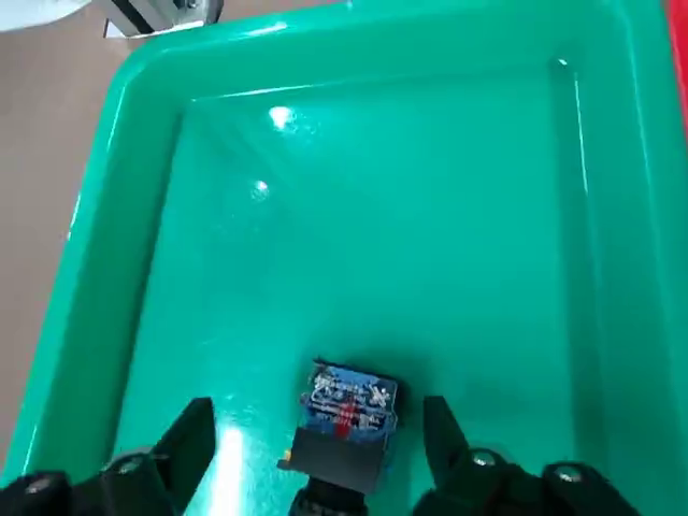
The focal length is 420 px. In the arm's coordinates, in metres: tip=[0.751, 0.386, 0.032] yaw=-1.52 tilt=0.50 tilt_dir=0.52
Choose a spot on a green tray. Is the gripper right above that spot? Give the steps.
Green tray: at (431, 196)
Where the gripper would land: (322, 405)
Offset right in the picture ≈ 0.046 m
Offset up in the picture ≈ 0.091 m
Picture right, in the arm's axes = (cos(yaw), sin(yaw)) = (cos(-1.52), sin(-1.52)) = (0.051, -0.999)
Picture up, in the arm's axes = (-sin(yaw), cos(yaw)) = (0.999, 0.051)
Move = offset right × picture right + offset up × picture up = 0.046 × (0.051, -0.999) + 0.091 × (0.999, 0.051) = (0.093, -0.041) m
Target = tip + move = (0.751, 0.386) + (0.093, -0.041) = (0.844, 0.345) m
Distance to move = √(0.093² + (-0.041)²) = 0.102 m
Lined up (within 0.02 m)? 0.102 ≥ 0.02, so no
